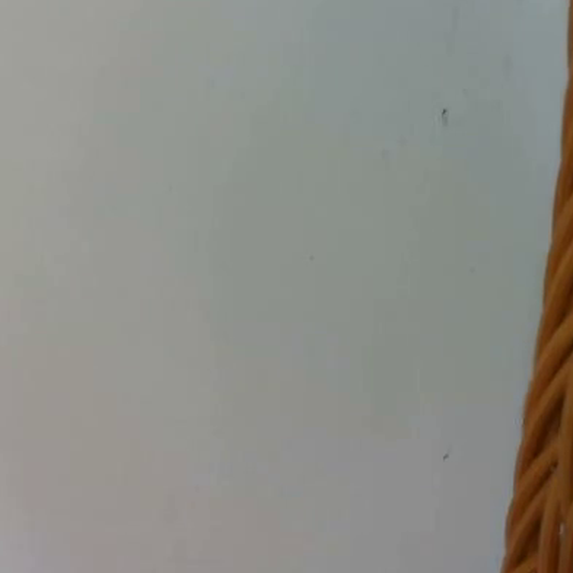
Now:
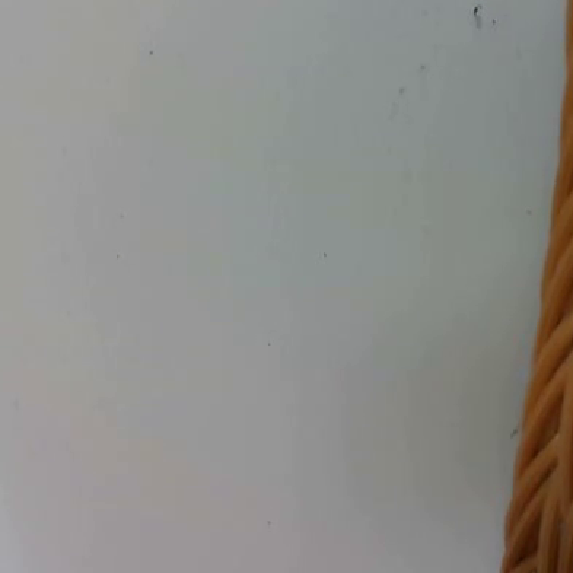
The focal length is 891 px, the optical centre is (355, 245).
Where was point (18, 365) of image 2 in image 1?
[86, 289]
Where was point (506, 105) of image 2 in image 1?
[482, 188]
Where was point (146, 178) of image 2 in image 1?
[209, 174]
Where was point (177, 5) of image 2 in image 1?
[255, 59]
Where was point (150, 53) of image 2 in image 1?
[231, 86]
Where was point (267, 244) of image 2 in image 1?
[287, 248]
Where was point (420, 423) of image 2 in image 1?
[385, 437]
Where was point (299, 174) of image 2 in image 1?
[320, 201]
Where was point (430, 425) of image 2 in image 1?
[394, 441]
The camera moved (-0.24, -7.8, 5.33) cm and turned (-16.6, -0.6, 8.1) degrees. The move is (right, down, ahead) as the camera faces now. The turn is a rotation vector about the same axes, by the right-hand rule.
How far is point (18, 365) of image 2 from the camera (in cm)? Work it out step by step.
Same point in image 1: (86, 289)
Lens distortion: small
Corrected for the turn = (86, 289) rotated by (16.6, 0.6, -8.1) degrees = (81, 66)
Parallax in y = 66 - 365 = -299 px
Pixels from centre = 66 - 245 = -179 px
Depth = (focal length · move down - pixels from centre · move ahead) / parallax = (891 · (-7.8) - (-179) · 5.33) / (-299) = (-6949.8 - (-954.07)) / (-299) = -5995.73 / (-299) = 20.1 cm
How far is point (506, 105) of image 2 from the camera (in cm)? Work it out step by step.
Same point in image 1: (482, 188)
Lens distortion: small
Corrected for the turn = (482, 188) rotated by (16.6, 0.6, -8.1) degrees = (471, -103)
Parallax in y = -103 - 105 = -208 px
Pixels from centre = -103 - 245 = -348 px
Depth = (focal length · move down - pixels from centre · move ahead) / parallax = (891 · (-7.8) - (-348) · 5.33) / (-208) = (-6949.8 - (-1854.84)) / (-208) = -5094.96 / (-208) = 24.5 cm
